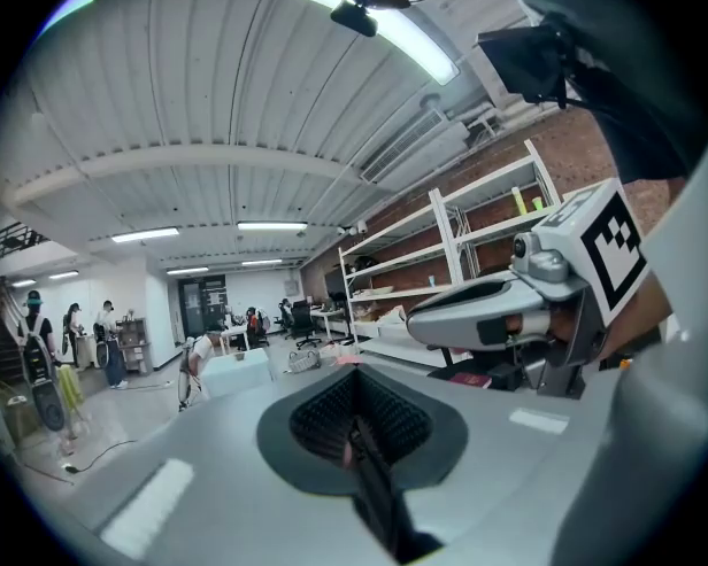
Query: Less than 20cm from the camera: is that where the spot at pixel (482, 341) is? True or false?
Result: true
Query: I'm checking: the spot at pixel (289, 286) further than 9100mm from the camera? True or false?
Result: false
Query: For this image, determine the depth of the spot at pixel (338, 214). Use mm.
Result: 3708mm
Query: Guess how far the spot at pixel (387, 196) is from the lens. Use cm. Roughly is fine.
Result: 279cm
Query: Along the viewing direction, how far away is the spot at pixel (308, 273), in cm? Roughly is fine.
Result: 598cm
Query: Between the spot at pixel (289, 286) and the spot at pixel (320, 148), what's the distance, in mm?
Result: 4800mm
